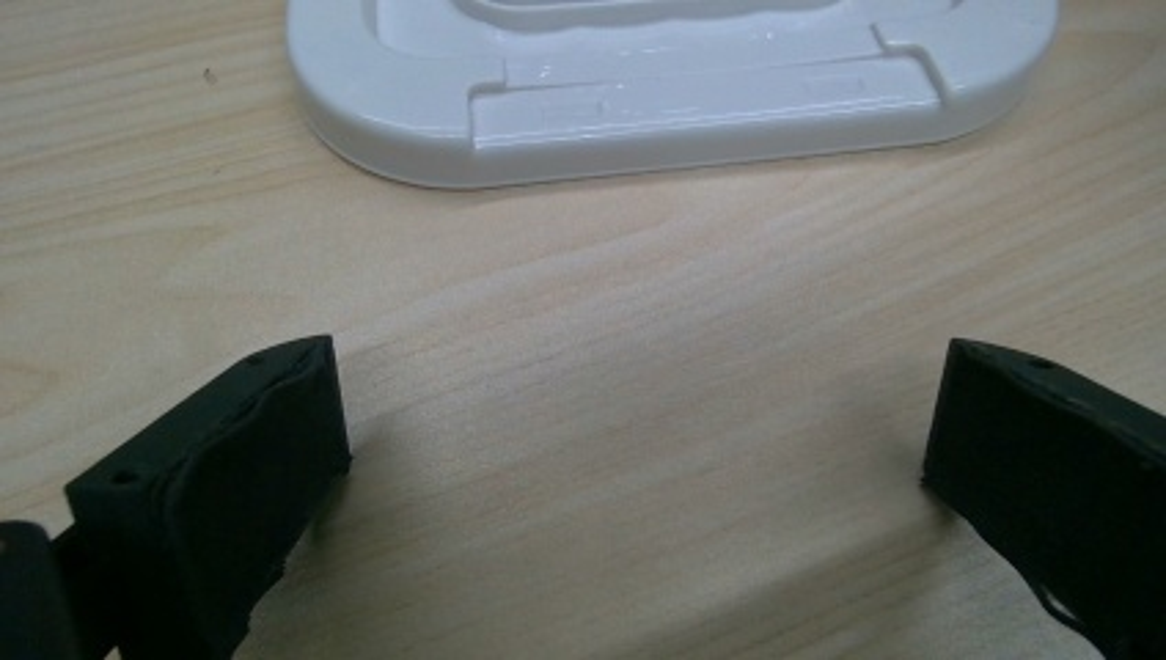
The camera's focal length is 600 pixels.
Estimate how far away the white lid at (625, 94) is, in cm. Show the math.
Physical span ≈ 14.7 cm
Endpoints: (301, 94), (1021, 94)
Apparent span = 1021 − 301 = 720 px
Distance = focal length × physical span ÷ apparent span = 600 × 14.7 ÷ 720 = 12.2 cm
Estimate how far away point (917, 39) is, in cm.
12.2
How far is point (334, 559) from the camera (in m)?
0.090
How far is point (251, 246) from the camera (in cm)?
11.5
